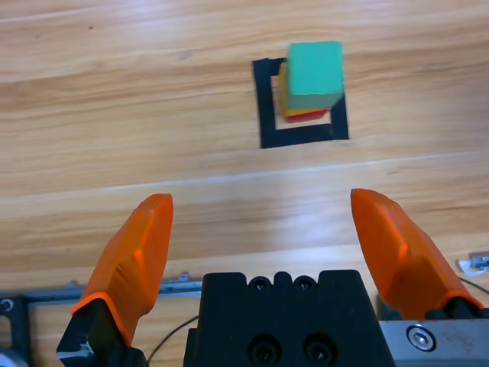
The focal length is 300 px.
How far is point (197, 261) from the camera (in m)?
0.350
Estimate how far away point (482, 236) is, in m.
0.334
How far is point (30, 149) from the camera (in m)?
0.361
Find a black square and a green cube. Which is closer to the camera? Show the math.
Black square: pixel (272, 138), depth ≈ 34.7 cm
Green cube: pixel (315, 70), depth ≈ 26.3 cm
Comparison: 26.3 < 34.7
Closer to the camera: green cube
